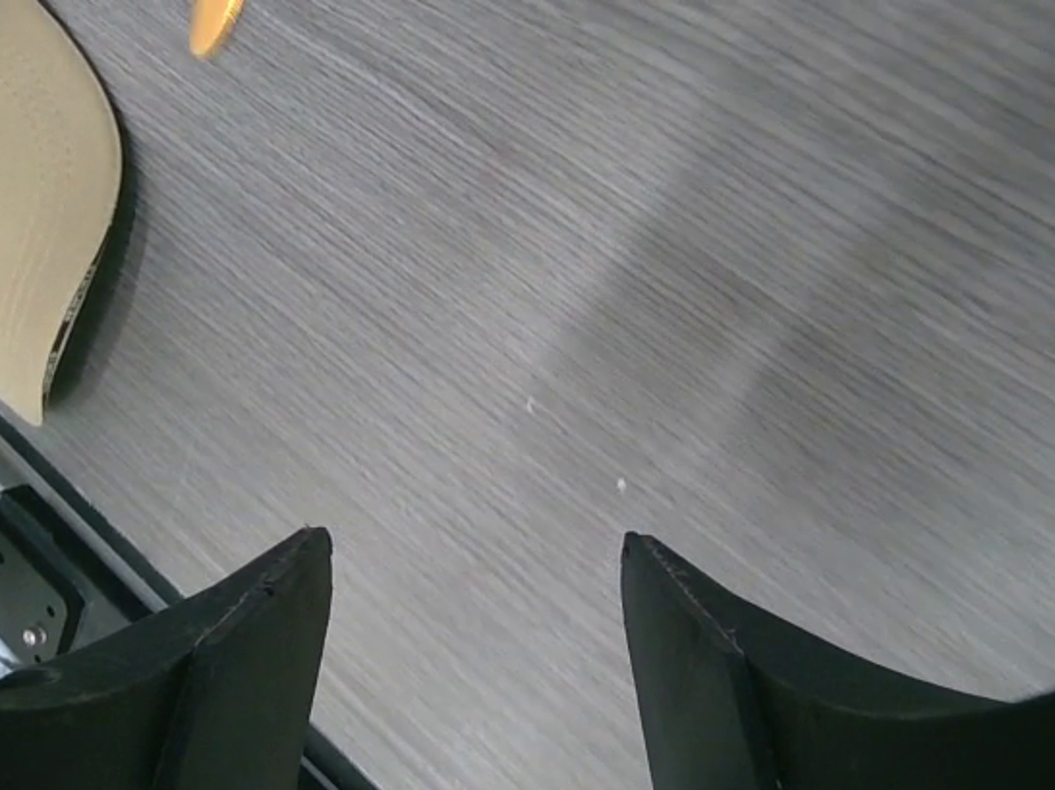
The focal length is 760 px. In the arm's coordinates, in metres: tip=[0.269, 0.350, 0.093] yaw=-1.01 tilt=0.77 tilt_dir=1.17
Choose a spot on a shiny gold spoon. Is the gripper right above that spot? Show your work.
Shiny gold spoon: at (205, 47)
Going straight down, the gripper lands at: (606, 466)
Gap right in the picture ~ -0.137 m
Gap up in the picture ~ 0.120 m
Picture right, in the arm's axes = (cos(yaw), sin(yaw)) = (cos(-1.01), sin(-1.01)) = (0.532, -0.847)
Picture up, in the arm's axes = (-sin(yaw), cos(yaw)) = (0.847, 0.532)
Move = gap right * picture right + gap up * picture up = -0.137 * (0.532, -0.847) + 0.120 * (0.847, 0.532) = (0.029, 0.180) m
Target = tip + move = (0.269, 0.350) + (0.029, 0.180) = (0.298, 0.530) m
Length of the move = sqrt(0.029**2 + 0.180**2) = 0.182 m
Lined up (within 0.02 m)? 0.182 >= 0.02, so no
